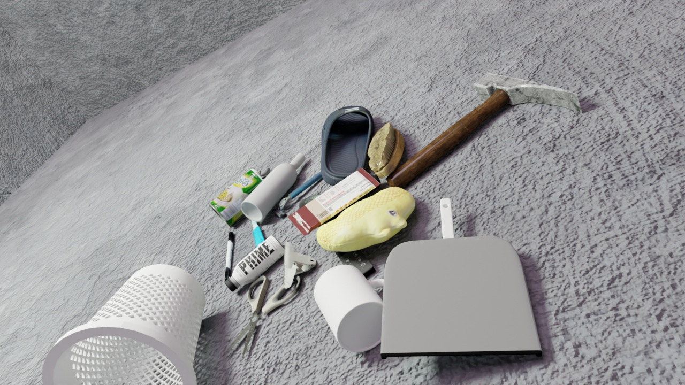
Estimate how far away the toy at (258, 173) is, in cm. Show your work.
Edge pixels: (235, 184), (268, 167)
True size parallel to the image plane ~ 8.8 cm
Size in pixels = sqrt((268 - 235)**2 + (184 - 167)**2) = 37 px
Focal length ~ 490 px
Distance = focal length * true size / size in pixels = 490 * 8.8 / 37 = 116.5 cm
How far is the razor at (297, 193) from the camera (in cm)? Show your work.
Edge pixels: (319, 171), (277, 216)
True size parallel to the image plane ~ 12.5 cm
Size in pixels = sqrt((319 - 277)**2 + (216 - 171)**2) = 62 px
Distance = focal length * true size / size in pixels = 490 * 12.5 / 62 = 98.8 cm
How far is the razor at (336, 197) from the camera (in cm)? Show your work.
Edge pixels: (313, 214), (371, 175)
True size parallel to the image plane ~ 12.6 cm
Size in pixels = sqrt((371 - 313)**2 + (214 - 175)**2) = 70 px
Distance = focal length * true size / size in pixels = 490 * 12.6 / 70 = 88.2 cm
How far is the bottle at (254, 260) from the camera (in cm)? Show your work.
Edge pixels: (227, 287), (279, 242)
True size parallel to the image plane ~ 11.9 cm
Size in pixels = sqrt((279 - 227)**2 + (287 - 242)**2) = 69 px
Distance = focal length * true size / size in pixels = 490 * 11.9 / 69 = 84.5 cm
